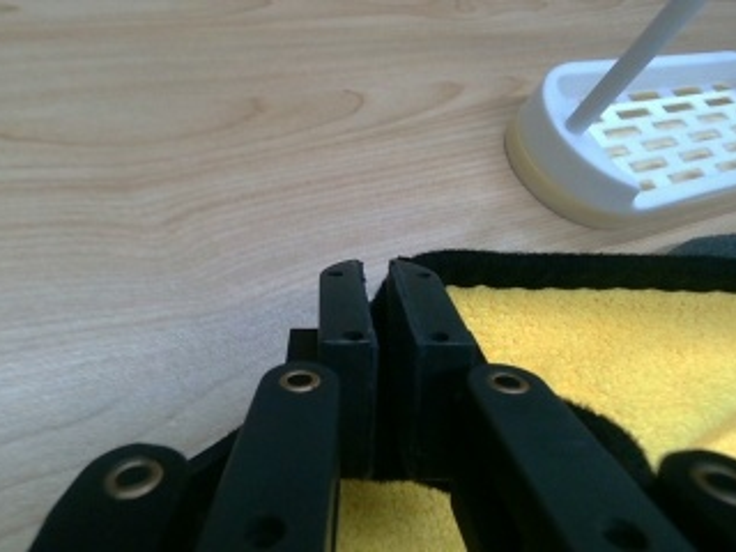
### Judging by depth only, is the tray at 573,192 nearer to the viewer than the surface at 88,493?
No.

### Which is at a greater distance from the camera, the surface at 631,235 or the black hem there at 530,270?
surface at 631,235

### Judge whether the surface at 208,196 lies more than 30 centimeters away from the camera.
No.

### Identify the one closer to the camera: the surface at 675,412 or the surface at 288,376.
surface at 288,376

